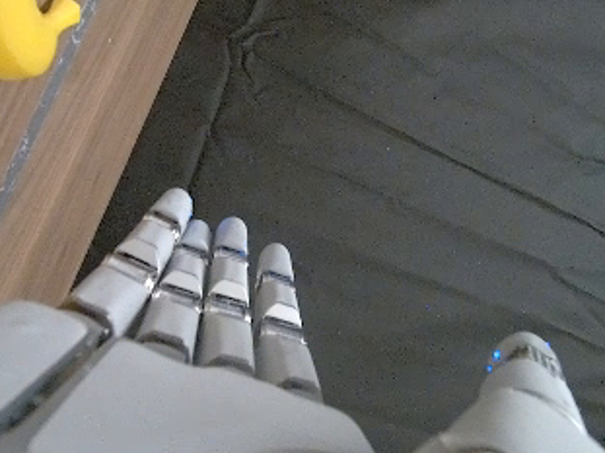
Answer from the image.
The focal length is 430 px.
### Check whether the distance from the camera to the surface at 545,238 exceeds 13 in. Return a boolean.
True

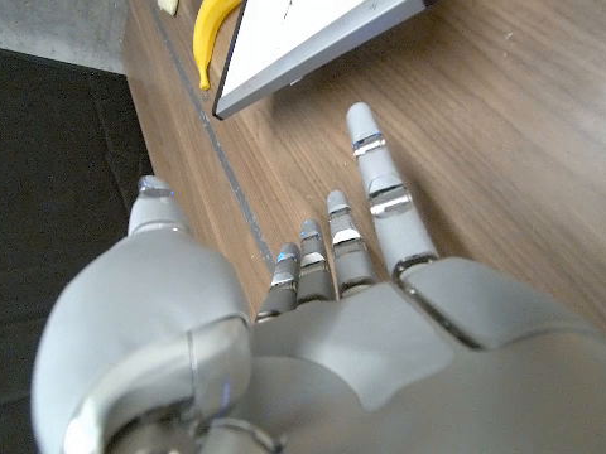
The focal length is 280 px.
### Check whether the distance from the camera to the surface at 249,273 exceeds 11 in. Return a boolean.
True

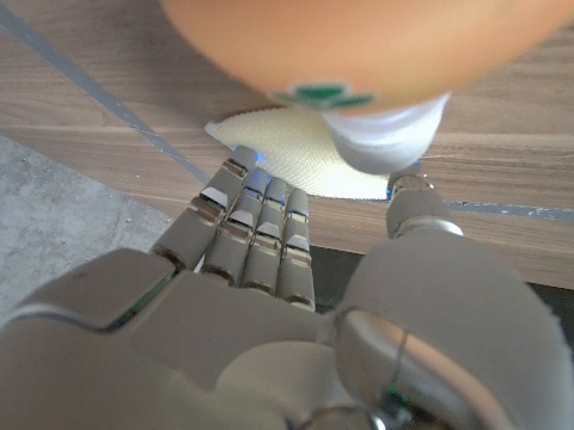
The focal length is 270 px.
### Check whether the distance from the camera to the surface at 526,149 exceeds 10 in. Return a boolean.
False

